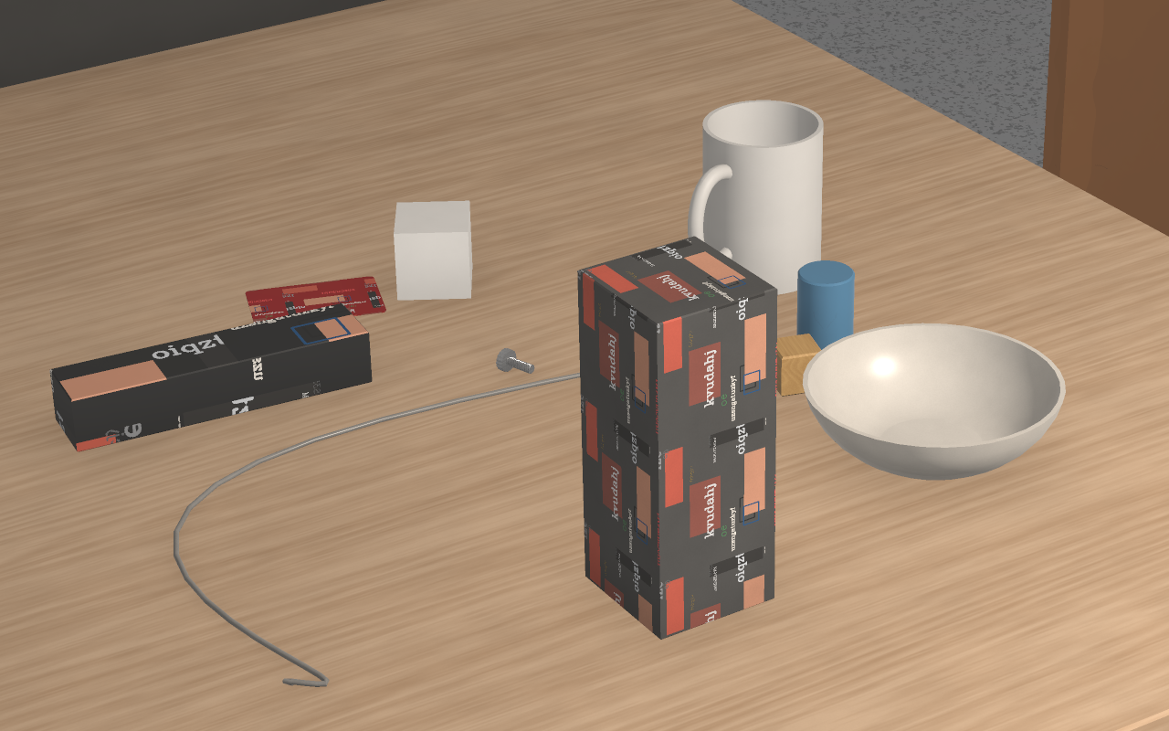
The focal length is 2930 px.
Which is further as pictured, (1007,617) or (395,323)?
(395,323)

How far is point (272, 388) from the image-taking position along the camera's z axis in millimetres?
1790

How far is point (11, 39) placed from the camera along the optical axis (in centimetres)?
224.5

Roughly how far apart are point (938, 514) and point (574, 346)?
298 mm

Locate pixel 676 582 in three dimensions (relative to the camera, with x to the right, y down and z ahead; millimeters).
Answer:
(48, 114, 1545)

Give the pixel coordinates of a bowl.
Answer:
(933, 398)

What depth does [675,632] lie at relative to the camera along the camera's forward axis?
5.117 ft

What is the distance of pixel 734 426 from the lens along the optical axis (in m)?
1.523

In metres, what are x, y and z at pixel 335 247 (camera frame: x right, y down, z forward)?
(-0.169, -0.080, 1.993)

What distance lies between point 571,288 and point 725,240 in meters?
0.108

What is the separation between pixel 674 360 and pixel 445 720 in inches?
8.58

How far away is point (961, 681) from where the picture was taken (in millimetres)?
1517

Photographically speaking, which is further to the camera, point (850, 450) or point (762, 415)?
point (850, 450)

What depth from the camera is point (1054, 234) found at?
198.5cm

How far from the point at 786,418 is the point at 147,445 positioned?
1.261 ft

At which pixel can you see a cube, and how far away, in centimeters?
[433, 250], 190.3 centimeters

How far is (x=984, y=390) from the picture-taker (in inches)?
69.30

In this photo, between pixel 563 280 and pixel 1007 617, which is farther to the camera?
pixel 563 280

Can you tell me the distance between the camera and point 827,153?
2.112 m
